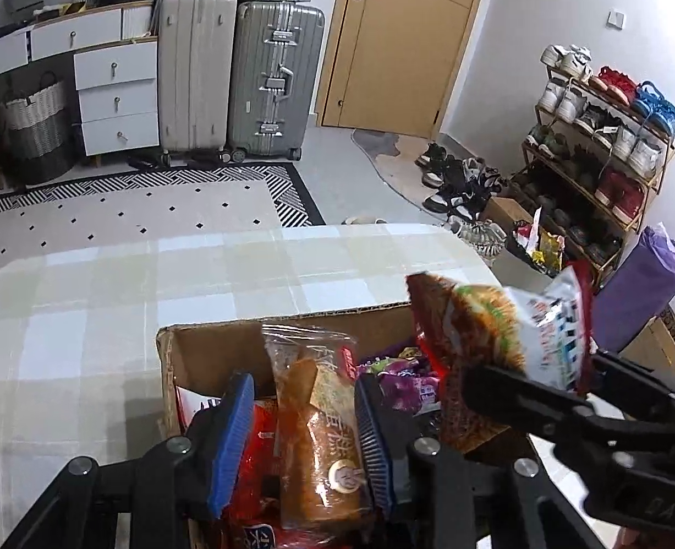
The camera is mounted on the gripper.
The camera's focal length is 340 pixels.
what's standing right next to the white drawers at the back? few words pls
two suitcases
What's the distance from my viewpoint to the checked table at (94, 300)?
Approx. 307 mm
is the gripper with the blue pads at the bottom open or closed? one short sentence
The gripper is open.
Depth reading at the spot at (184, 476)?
Approx. 62 mm
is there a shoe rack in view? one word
Yes
